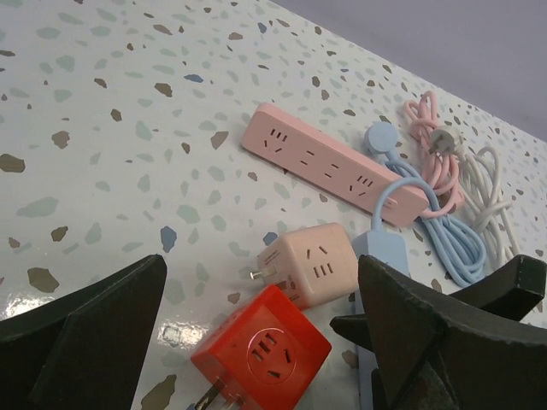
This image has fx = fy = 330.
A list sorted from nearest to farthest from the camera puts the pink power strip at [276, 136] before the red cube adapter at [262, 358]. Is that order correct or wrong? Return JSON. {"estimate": "wrong"}
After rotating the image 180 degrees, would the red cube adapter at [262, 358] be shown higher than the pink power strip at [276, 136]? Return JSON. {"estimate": "yes"}
